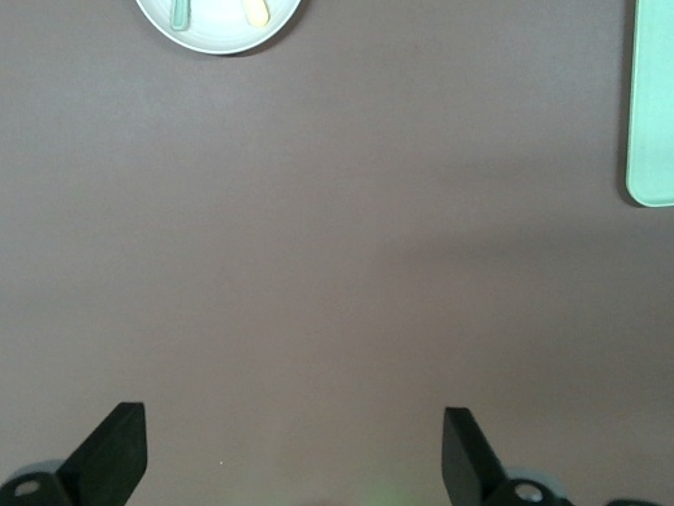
- If you measured straight from the spot at pixel (436, 491) to the plate at (215, 27) with a ruler, what would you get?
Options: 129.6 centimeters | 66.3 centimeters
- 66.3 centimeters
- From the viewpoint of this shot, is the plate at (215, 27) under 120 centimeters away?
Options: Yes | No
- Yes
- Farther one, the spot at pixel (652, 91) or the spot at pixel (436, 491)?
Options: the spot at pixel (436, 491) | the spot at pixel (652, 91)
- the spot at pixel (436, 491)
- I want to know how far the spot at pixel (188, 272) is from the camera.
Options: 101.7 centimeters | 63.0 centimeters | 39.0 centimeters
- 63.0 centimeters
- The spot at pixel (652, 91) to the spot at pixel (111, 455), how far?
Options: 44.0 centimeters | 95.7 centimeters | 64.9 centimeters | 29.9 centimeters
- 64.9 centimeters
